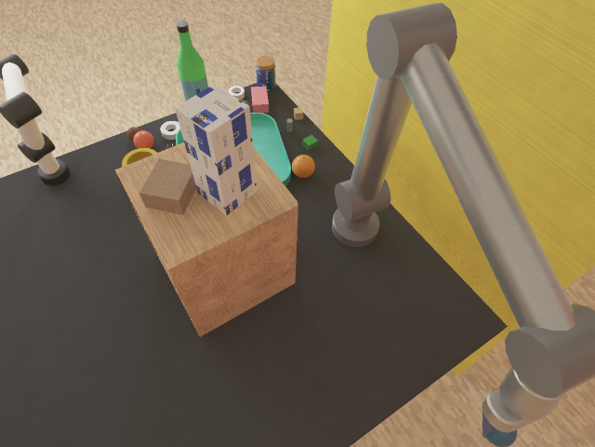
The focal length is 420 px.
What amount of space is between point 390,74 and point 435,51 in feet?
0.227

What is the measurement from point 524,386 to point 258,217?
1.590 ft

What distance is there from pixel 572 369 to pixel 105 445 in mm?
800

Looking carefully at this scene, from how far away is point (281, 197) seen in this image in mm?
765

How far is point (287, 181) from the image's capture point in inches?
46.28

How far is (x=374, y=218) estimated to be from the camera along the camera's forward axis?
1.080 m

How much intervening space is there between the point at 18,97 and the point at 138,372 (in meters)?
0.661

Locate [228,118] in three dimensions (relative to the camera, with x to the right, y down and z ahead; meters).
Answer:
(-0.098, -0.148, 0.594)

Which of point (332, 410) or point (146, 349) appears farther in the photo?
point (146, 349)

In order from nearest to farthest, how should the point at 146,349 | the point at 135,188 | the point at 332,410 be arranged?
the point at 135,188 < the point at 332,410 < the point at 146,349

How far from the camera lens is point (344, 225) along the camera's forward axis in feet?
3.492

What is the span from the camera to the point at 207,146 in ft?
2.006

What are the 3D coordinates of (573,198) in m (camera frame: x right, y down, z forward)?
(0.631, -0.056, 0.959)

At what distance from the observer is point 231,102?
2.012 ft

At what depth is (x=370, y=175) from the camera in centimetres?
87.0

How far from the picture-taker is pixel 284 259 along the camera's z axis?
2.893 feet

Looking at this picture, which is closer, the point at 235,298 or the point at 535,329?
the point at 535,329

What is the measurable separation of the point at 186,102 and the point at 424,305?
69.6cm

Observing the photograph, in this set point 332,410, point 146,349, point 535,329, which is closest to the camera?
point 535,329

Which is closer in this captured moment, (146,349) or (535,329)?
(535,329)

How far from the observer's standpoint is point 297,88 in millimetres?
2825

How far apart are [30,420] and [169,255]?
0.478 metres

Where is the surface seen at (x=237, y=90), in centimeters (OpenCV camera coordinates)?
(-20.1, -44.3, 140.2)
